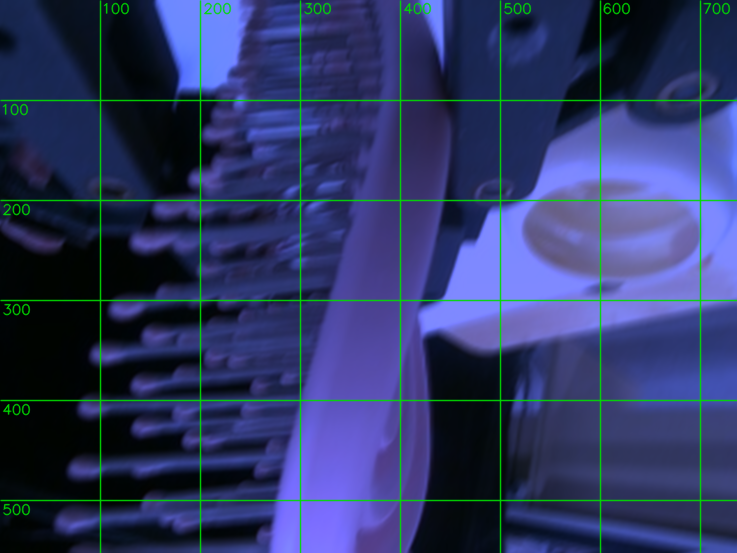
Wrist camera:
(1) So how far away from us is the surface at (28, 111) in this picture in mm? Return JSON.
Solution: {"answer_mm": 58}
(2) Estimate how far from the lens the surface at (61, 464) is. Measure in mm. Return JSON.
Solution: {"answer_mm": 975}
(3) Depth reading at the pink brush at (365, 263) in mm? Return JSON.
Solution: {"answer_mm": 56}
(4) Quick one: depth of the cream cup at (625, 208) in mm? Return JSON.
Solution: {"answer_mm": 263}
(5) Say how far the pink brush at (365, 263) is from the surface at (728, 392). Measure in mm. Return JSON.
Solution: {"answer_mm": 2407}
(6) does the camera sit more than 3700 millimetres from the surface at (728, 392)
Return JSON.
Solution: {"answer": false}
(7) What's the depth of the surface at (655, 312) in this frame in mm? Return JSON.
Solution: {"answer_mm": 476}
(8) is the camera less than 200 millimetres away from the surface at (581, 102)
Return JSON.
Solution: {"answer": true}
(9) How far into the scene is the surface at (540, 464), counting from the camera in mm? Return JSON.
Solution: {"answer_mm": 1721}
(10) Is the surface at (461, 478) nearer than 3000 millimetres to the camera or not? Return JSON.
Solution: {"answer": true}
